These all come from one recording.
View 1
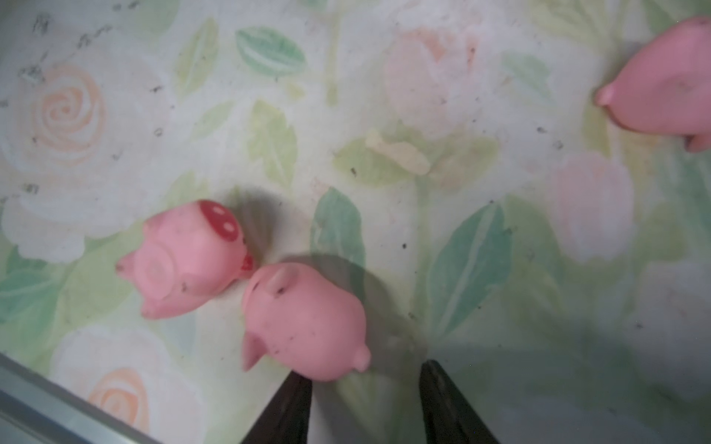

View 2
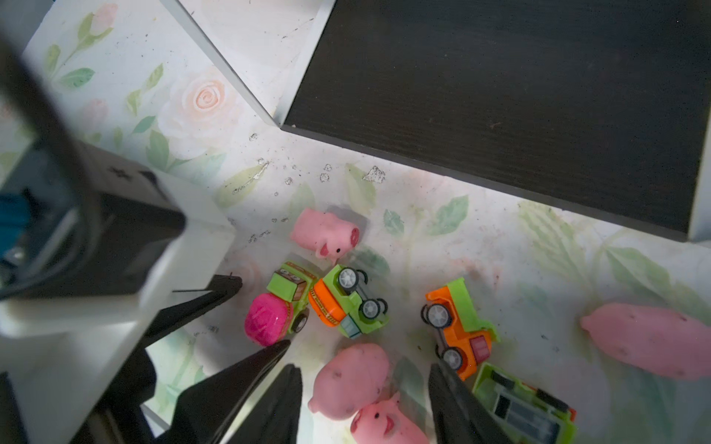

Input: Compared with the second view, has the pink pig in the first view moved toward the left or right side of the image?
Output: left
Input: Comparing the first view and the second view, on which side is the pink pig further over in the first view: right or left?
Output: left
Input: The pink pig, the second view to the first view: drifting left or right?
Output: left
